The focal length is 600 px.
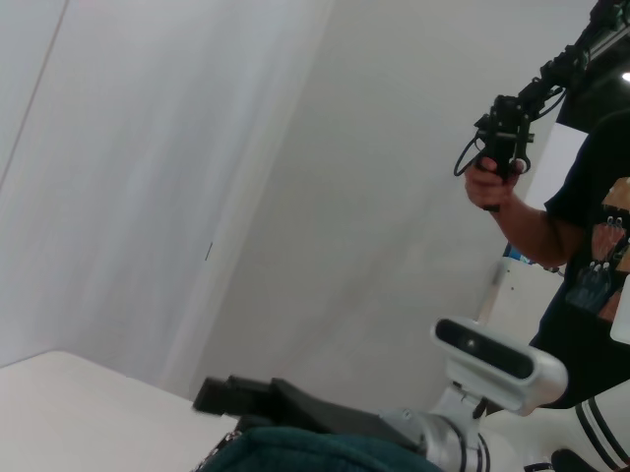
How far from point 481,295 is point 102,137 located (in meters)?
1.17

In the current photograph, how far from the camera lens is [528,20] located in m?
1.54

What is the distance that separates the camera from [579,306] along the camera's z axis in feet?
3.05

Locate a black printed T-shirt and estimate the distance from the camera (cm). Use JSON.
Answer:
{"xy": [591, 247], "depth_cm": 93.9}

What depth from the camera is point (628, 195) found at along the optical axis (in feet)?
2.94

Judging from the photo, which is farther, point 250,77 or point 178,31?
point 250,77

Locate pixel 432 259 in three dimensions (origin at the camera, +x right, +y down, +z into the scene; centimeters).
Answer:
(32.8, 5.4, 158.6)

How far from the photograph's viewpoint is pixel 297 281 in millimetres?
1625

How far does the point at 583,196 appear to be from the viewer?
38.12 inches

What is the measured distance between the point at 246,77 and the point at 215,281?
57.4cm

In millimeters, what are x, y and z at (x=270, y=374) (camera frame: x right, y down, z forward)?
(-104, 373, 1646)

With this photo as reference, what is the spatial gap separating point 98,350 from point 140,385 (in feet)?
0.61

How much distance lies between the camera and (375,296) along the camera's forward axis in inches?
63.14

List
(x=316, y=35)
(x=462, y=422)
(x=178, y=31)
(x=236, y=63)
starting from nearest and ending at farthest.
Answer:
(x=462, y=422) → (x=178, y=31) → (x=236, y=63) → (x=316, y=35)

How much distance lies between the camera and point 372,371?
1613 mm

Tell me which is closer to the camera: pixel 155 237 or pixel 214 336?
pixel 155 237

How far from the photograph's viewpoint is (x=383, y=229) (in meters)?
1.59

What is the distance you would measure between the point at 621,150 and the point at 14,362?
2.876ft

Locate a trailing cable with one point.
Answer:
[502,133]
